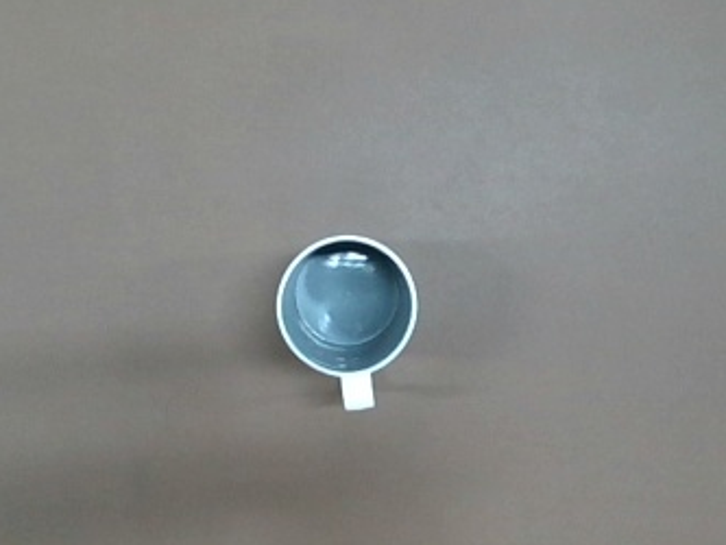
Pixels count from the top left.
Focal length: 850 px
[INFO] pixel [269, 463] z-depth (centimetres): 60
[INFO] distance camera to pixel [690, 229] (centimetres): 59
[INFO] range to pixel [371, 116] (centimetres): 59
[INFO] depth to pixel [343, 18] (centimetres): 58
